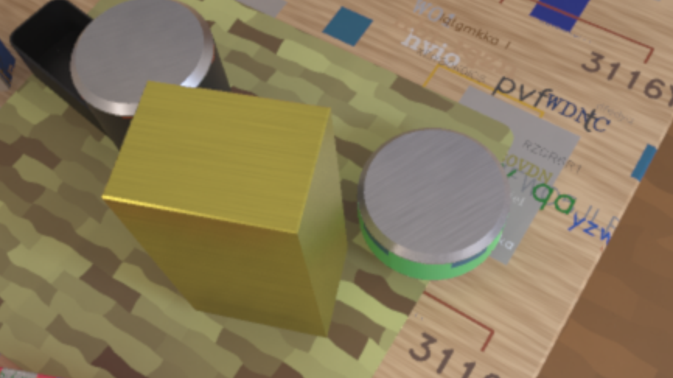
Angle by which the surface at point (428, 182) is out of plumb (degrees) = 90 deg
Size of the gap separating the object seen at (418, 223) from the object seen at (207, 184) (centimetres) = 1.0 cm
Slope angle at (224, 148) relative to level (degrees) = 0 deg
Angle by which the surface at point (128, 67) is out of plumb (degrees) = 90 deg
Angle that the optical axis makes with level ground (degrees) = 63 deg
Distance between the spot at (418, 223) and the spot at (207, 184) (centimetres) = 14.9 cm
